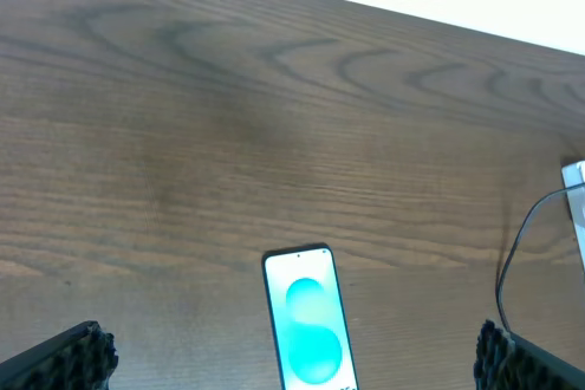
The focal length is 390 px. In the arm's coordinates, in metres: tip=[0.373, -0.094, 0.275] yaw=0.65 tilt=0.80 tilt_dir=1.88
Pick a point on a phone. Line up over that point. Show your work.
Phone: at (310, 329)
Spot straight below the gripper: (193, 332)
Gap right in the image ≈ 0.109 m
Gap up in the image ≈ 0.003 m
Image right, in the arm's axes = (cos(yaw), sin(yaw)) = (cos(0.65), sin(0.65)) = (0.796, 0.605)
Image up, in the arm's axes = (-sin(yaw), cos(yaw)) = (-0.605, 0.796)
Move = gap right × image right + gap up × image up = 0.109 × (0.796, 0.605) + 0.003 × (-0.605, 0.796) = (0.085, 0.068) m
Goal = tip + move = (0.373, -0.094) + (0.085, 0.068) = (0.458, -0.026) m
Distance to move = √(0.085² + 0.068²) = 0.109 m
Lined up before moving (within 0.02 m)? 0.109 ≥ 0.02, so no
